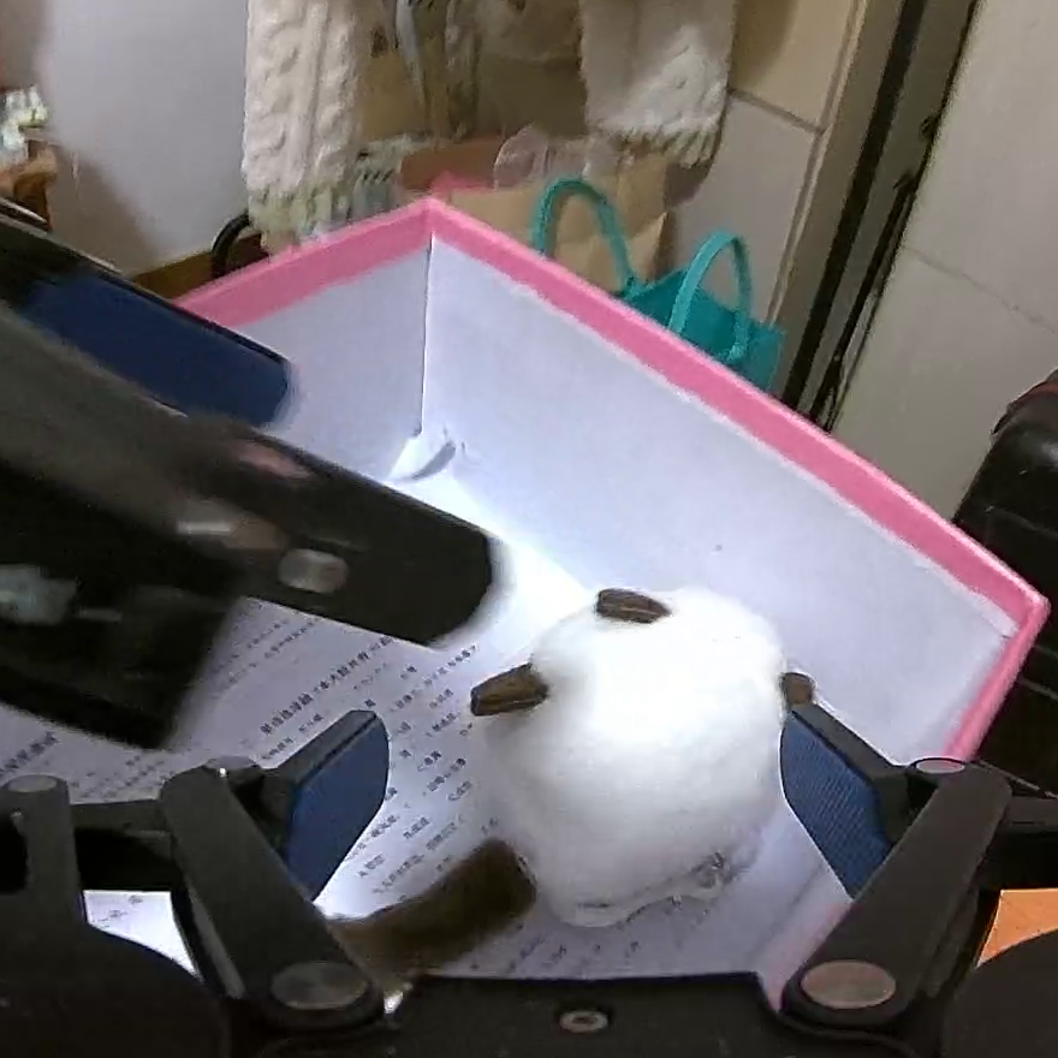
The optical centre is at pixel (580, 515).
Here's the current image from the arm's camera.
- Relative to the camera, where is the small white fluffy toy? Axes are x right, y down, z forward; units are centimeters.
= (1.1, 4.9, 19.7)
